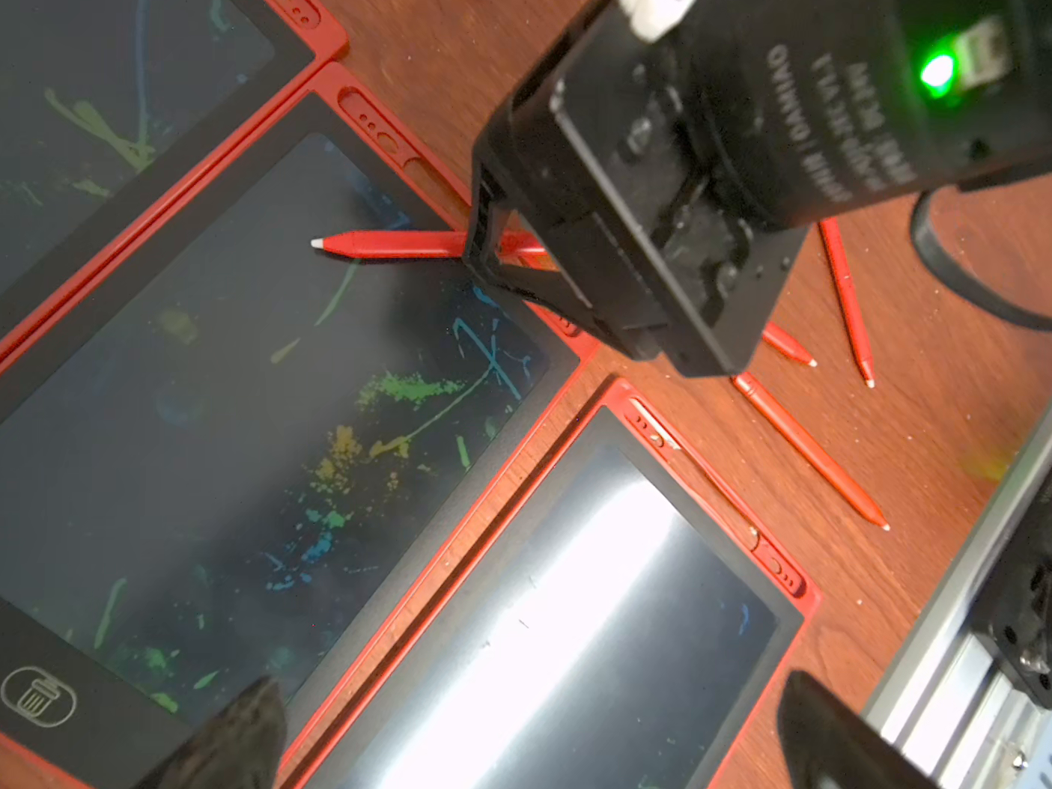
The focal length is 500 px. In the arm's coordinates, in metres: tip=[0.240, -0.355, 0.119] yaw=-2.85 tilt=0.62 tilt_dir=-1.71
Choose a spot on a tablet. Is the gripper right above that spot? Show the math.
Tablet: at (170, 522)
Going straight down, the gripper lands at: (463, 568)
Error right in the image ≈ -0.095 m
Error up in the image ≈ 0.019 m
Image right, in the arm's axes = (cos(yaw), sin(yaw)) = (cos(-2.85), sin(-2.85)) = (-0.958, -0.287)
Image up, in the arm's axes = (-sin(yaw), cos(yaw)) = (0.287, -0.958)
Move = error right · image right + error up · image up = -0.095 · (-0.958, -0.287) + 0.019 · (0.287, -0.958) = (0.096, 0.009) m
Goal = tip + move = (0.240, -0.355) + (0.096, 0.009) = (0.336, -0.346) m
Distance to move = √(0.096² + 0.009²) = 0.096 m
Lined up (within 0.02 m)? 0.096 ≥ 0.02, so no
